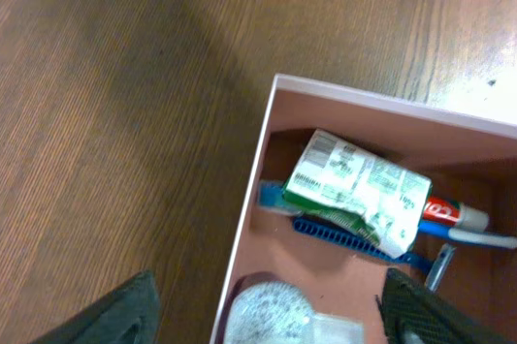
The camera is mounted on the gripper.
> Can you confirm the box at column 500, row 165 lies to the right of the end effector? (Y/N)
Y.
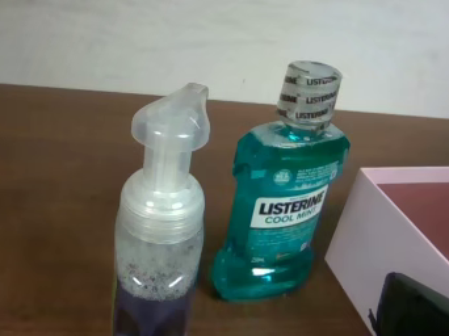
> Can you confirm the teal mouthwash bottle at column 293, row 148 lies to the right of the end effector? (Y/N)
Y.
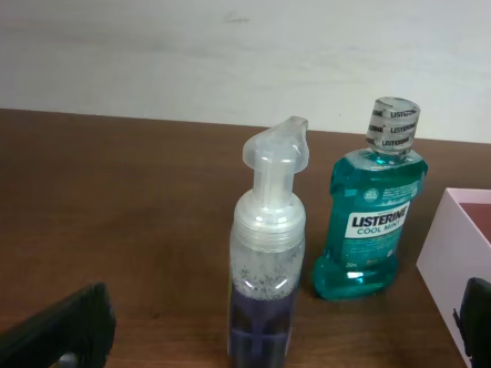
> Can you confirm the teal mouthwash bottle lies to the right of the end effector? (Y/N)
Y.
